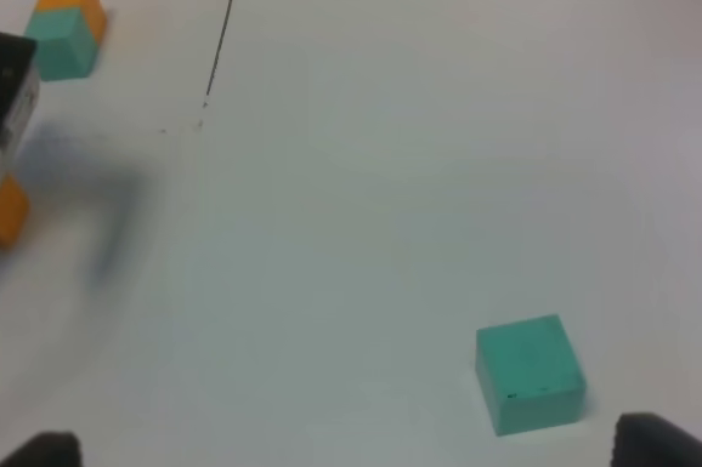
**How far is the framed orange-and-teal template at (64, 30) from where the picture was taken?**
58.5 cm

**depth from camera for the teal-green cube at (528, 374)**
34.9 cm

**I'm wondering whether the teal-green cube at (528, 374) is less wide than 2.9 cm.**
Nope

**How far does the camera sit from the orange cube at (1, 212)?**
48.7 cm

